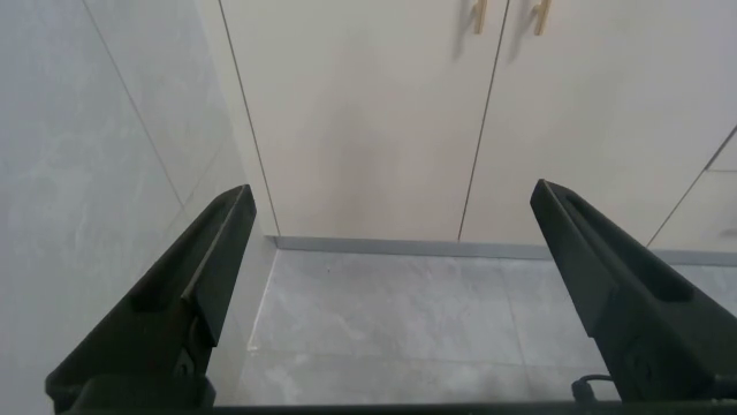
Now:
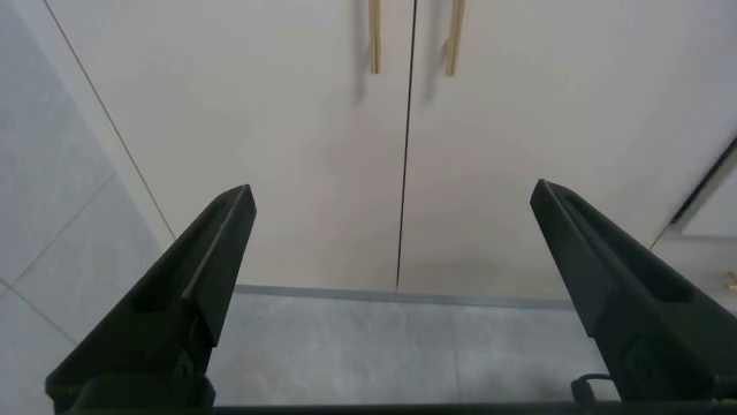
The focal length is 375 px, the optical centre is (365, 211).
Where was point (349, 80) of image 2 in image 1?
[450, 40]
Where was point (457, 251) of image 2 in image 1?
[517, 200]
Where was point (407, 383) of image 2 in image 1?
[468, 320]
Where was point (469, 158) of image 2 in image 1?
[539, 110]
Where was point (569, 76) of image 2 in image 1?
[630, 36]
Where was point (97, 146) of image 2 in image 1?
[224, 102]
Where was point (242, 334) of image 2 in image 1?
[316, 283]
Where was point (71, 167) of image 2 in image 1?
[211, 116]
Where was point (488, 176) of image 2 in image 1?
[553, 127]
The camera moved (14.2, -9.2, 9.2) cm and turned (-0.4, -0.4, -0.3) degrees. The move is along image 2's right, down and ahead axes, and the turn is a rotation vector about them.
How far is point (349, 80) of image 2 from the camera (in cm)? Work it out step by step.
Same point in image 1: (450, 40)
Lens distortion: small
With the camera's turn undone = (450, 40) rotated by (0.4, 0.4, 0.3) degrees = (454, 37)
Disparity in x = 454 − 349 = 105 px
Pixels from centre = 454 − 365 = 89 px
Depth = (focal length × move right − pixels from centre × move ahead) / disparity = (375 × 14.2 − 89 × 9.2) / 105 = (5325 − 818.8) / 105 = 4506.2 / 105 = 42.9 cm
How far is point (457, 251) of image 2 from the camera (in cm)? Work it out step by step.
Same point in image 1: (517, 200)
Lens distortion: small
With the camera's turn undone = (517, 200) rotated by (0.4, 0.4, 0.3) degrees = (520, 198)
Disparity in x = 520 − 457 = 63 px
Pixels from centre = 520 − 365 = 155 px
Depth = (focal length × move right − pixels from centre × move ahead) / disparity = (375 × 14.2 − 155 × 9.2) / 63 = (5325 − 1426) / 63 = 3899 / 63 = 61.9 cm
